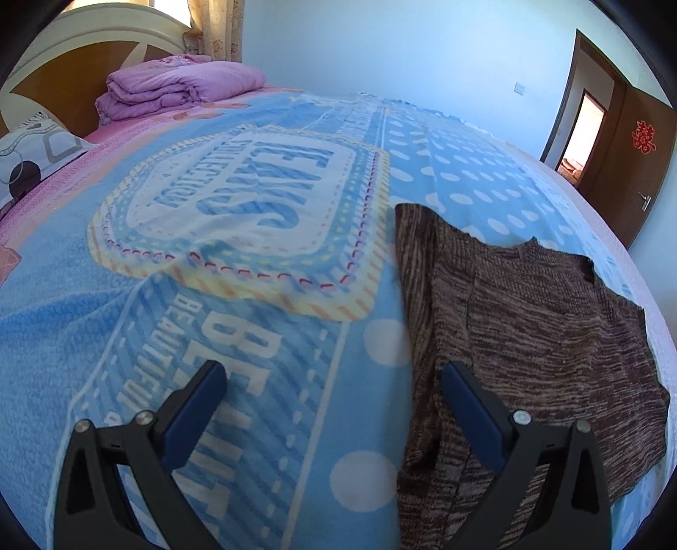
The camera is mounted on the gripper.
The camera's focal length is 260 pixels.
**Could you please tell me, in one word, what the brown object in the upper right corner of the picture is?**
Door

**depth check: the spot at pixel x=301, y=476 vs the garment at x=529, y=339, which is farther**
My answer is the garment at x=529, y=339.

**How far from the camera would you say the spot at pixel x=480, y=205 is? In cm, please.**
27.4cm or so.

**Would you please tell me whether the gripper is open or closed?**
The gripper is open.

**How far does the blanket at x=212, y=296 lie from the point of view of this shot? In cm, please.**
Roughly 13.4cm.

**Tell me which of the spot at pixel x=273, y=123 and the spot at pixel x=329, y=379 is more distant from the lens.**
The spot at pixel x=273, y=123, it's more distant.

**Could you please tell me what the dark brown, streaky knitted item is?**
It is a piece of clothing that looks like a sweater.

